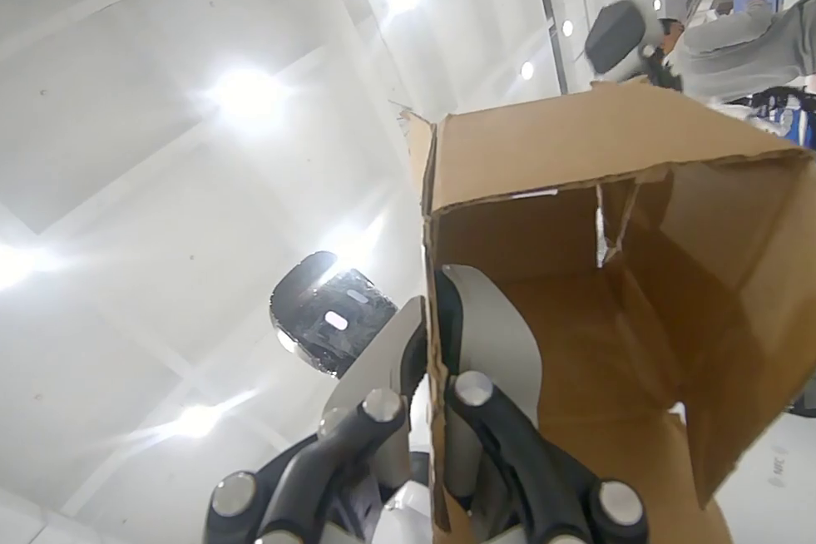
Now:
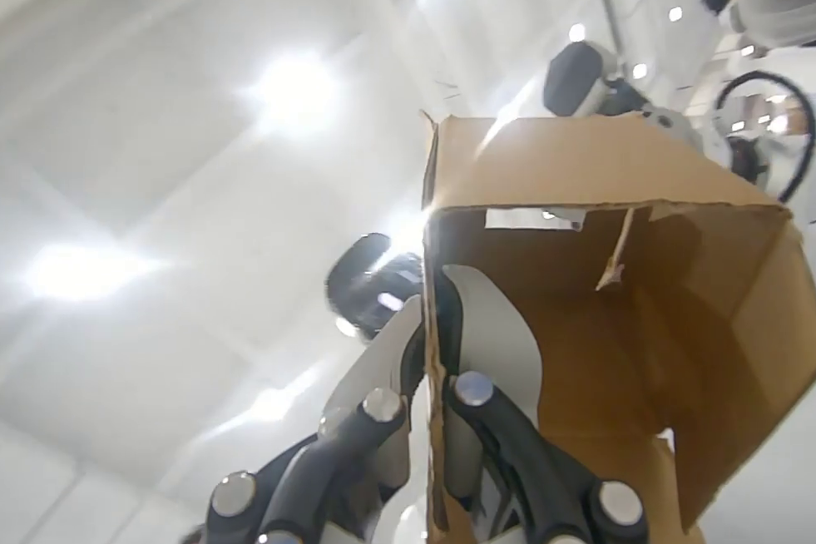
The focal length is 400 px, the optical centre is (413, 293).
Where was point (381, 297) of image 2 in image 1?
[326, 315]
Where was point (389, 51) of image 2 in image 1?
[346, 69]
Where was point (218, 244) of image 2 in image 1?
[152, 247]
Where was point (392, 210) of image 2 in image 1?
[340, 224]
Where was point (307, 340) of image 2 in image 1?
[243, 353]
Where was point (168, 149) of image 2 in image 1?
[104, 142]
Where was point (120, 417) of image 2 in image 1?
[26, 429]
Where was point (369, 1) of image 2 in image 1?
[330, 17]
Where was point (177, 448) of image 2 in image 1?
[91, 466]
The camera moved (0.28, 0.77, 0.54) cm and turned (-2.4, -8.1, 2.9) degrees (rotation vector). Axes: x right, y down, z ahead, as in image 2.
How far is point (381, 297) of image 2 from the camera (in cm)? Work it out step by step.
Match in image 1: (326, 315)
Lens distortion: small
Corrected for the turn = (326, 315) rotated by (2.4, 8.1, -2.9) degrees = (385, 301)
Disparity in x = 385 - 381 = 4 px, too small to triangulate
Depth ≈ 58.3 cm
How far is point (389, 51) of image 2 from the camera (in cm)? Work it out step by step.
Match in image 1: (346, 69)
Lens distortion: small
Corrected for the turn = (346, 69) rotated by (2.4, 8.1, -2.9) degrees = (391, 53)
Disparity in x = 391 - 389 = 2 px, too small to triangulate
Depth ≈ 406.5 cm
